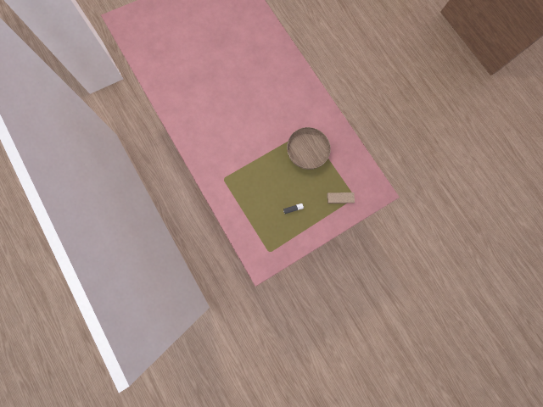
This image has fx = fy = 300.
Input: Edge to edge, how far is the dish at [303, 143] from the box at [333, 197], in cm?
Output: 9.1 centimetres
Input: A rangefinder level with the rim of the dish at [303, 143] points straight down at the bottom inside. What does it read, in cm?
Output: 3.0 centimetres
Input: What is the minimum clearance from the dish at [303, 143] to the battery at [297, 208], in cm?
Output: 11.7 centimetres
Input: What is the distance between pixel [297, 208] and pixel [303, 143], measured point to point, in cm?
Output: 23.4 centimetres
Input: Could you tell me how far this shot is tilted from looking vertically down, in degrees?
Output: 13°
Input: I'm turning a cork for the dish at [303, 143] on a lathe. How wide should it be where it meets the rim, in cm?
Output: 14.6 centimetres
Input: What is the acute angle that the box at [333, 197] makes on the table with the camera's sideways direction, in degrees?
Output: 1°
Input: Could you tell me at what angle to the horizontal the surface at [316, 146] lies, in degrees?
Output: 0°
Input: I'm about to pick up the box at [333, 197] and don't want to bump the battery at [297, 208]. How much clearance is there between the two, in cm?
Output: 8.7 centimetres
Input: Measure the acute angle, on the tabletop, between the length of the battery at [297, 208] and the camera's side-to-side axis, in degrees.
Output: 18°
